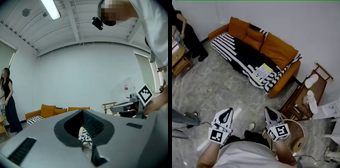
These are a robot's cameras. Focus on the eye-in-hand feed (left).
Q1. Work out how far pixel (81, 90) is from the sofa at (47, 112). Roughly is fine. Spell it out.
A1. Four feet

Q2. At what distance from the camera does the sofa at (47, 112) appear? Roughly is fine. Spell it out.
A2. Three feet

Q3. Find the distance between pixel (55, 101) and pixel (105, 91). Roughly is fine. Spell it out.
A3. Five feet

